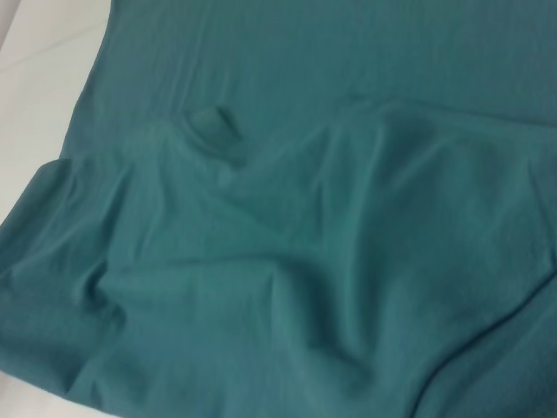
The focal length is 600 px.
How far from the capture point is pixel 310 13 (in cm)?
43.9

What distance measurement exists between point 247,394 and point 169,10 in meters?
0.408

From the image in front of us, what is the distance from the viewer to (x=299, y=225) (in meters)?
0.358

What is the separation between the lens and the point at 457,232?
28.9 cm

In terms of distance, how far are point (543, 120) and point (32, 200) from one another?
1.601 feet

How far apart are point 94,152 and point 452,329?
416mm

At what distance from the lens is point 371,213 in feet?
1.055

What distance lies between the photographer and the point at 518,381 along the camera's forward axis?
0.240 meters

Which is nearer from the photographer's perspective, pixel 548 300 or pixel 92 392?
pixel 548 300

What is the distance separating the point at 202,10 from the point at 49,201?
236 mm

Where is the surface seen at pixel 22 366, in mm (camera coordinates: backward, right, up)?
(-476, -200, -123)

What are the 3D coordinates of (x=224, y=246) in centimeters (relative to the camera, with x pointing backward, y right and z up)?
(-39.5, -3.5, -2.5)

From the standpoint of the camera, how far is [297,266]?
34.2 centimetres

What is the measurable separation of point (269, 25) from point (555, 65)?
0.775ft

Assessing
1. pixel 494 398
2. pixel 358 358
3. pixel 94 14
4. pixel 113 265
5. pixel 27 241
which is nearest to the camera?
pixel 494 398

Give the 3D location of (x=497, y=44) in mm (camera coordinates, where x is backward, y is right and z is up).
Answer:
(-318, 113, 85)

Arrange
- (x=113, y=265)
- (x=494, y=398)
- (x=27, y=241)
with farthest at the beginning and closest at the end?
(x=27, y=241), (x=113, y=265), (x=494, y=398)

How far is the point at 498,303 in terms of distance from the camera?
0.260m

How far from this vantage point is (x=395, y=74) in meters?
0.357

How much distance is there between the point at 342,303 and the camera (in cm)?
31.1

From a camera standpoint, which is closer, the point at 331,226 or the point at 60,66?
the point at 331,226

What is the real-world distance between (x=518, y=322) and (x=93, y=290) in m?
0.332
